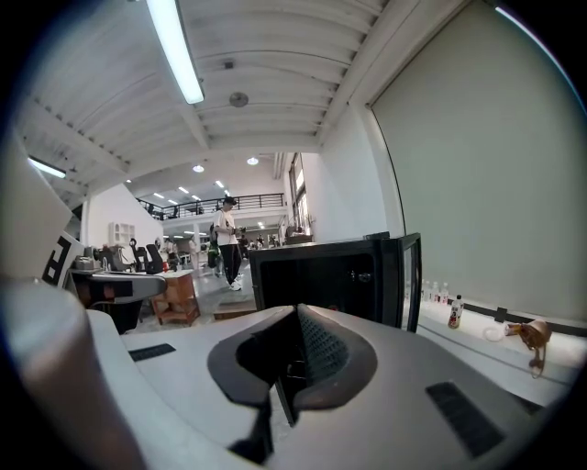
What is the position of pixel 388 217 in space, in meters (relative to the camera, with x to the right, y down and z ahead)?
(0.900, -0.196, 1.201)

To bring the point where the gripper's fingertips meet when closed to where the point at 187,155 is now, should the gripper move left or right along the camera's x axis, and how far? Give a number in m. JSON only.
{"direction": "left", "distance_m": 1.897}

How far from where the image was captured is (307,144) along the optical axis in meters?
2.29

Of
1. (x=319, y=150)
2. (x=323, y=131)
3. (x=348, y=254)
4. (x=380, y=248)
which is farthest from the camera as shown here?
(x=319, y=150)

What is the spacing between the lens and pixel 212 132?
1779mm

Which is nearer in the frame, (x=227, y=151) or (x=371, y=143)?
(x=371, y=143)

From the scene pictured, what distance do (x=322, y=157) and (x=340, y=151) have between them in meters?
0.67

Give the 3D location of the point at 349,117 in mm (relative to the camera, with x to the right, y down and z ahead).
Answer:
(703, -1555, 1414)

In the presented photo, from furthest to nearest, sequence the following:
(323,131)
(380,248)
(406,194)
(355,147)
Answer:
1. (323,131)
2. (355,147)
3. (406,194)
4. (380,248)

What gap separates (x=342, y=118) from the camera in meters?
1.56

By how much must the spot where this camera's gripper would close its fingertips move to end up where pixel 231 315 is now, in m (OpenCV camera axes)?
(-0.989, 1.158, 1.772)

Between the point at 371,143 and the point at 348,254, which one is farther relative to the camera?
the point at 371,143

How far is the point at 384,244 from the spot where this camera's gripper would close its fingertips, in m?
0.27

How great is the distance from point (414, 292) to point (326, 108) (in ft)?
8.29

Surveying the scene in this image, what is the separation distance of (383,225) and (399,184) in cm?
48.2

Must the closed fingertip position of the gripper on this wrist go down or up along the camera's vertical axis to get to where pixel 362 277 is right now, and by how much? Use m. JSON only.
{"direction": "down", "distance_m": 0.064}

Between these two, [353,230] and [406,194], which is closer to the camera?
[406,194]

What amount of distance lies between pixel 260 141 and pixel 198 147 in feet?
3.65

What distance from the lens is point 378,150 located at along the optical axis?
4.005 feet

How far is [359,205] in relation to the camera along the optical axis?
1595 millimetres

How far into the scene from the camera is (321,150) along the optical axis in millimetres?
2370

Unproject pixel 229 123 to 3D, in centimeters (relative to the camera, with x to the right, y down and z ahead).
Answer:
(-103.9, -178.9, 170.2)

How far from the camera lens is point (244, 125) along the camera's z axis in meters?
1.82

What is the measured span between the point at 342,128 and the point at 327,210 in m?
1.38

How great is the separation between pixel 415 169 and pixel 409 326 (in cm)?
130.4

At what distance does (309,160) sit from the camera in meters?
3.04

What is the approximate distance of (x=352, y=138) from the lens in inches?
57.88
